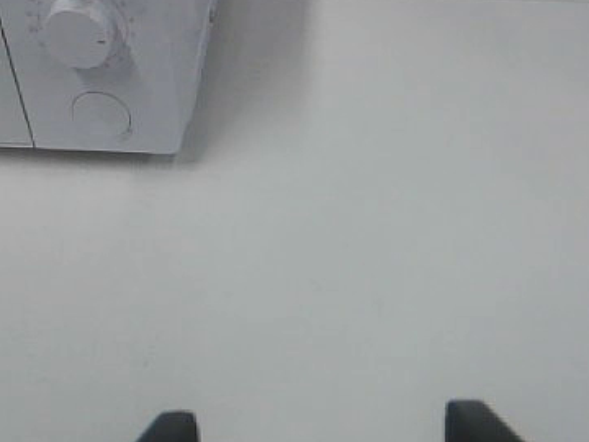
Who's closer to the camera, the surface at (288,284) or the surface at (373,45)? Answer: surface at (288,284)
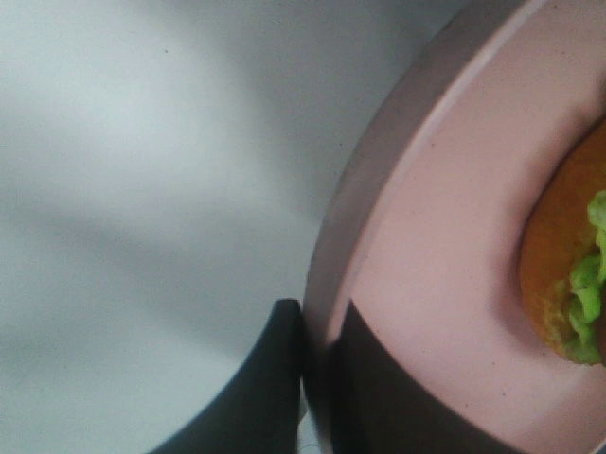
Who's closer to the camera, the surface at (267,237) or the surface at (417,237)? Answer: surface at (417,237)
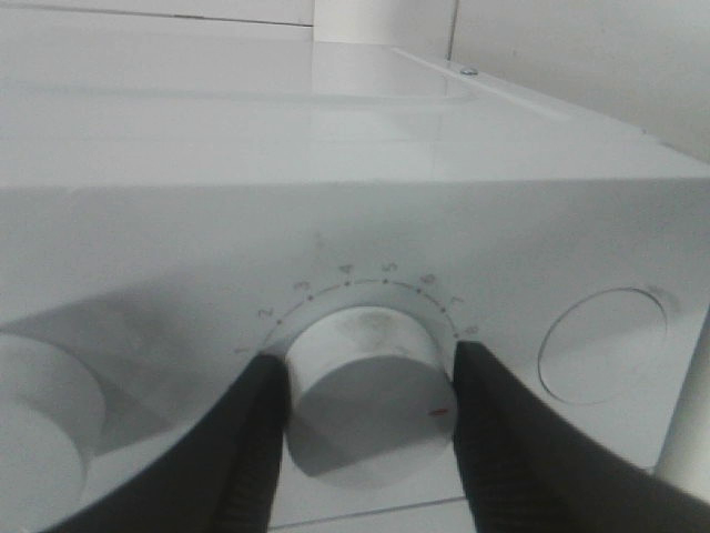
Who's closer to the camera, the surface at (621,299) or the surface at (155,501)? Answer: surface at (155,501)
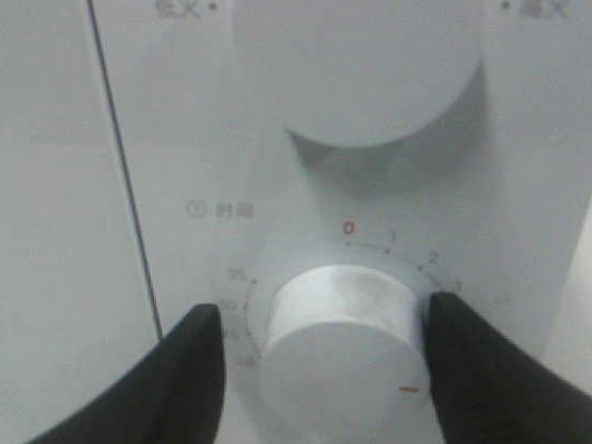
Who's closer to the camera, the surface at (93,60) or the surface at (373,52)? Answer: surface at (373,52)
